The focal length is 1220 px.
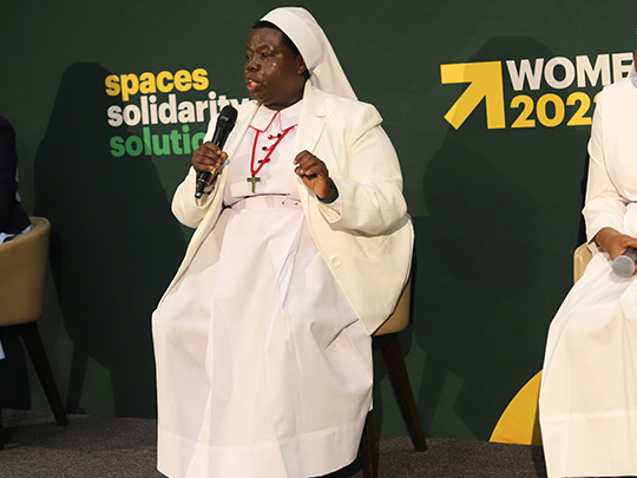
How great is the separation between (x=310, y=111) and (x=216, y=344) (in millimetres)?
840

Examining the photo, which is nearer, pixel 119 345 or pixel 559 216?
pixel 559 216

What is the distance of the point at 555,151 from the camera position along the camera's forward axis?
4.31 metres

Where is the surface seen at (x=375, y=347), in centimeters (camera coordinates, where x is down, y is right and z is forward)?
(38, 20, 433)

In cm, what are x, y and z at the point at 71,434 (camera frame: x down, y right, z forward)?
(78, -98, 481)

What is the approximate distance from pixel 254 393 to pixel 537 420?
1.20 meters

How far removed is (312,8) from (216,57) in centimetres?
47

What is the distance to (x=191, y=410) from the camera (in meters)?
3.89

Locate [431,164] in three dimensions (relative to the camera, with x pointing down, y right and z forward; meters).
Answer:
(-0.27, 0.41, 4.50)

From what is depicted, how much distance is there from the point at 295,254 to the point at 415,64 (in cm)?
95

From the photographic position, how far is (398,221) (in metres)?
4.00

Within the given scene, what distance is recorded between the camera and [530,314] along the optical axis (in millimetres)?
4414

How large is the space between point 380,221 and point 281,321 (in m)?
0.46

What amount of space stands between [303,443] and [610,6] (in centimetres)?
179

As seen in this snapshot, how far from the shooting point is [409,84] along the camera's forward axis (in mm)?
4491

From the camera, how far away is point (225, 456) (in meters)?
3.77

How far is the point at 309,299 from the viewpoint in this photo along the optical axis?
383 cm

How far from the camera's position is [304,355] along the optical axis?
3742mm

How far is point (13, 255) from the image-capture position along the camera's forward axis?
4571mm

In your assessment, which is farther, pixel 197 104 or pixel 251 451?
pixel 197 104

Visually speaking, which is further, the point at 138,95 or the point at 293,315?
the point at 138,95
